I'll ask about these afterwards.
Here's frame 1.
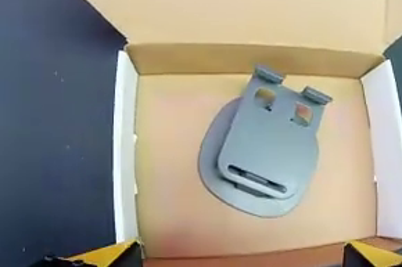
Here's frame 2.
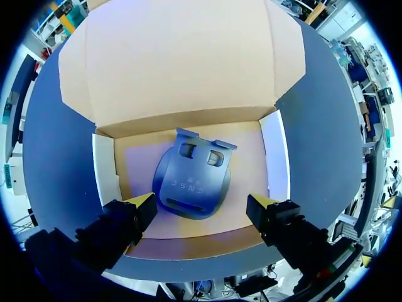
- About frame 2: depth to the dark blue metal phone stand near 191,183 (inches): 4.8
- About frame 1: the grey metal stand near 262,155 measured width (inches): 3.2
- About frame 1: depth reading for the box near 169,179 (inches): 7.8
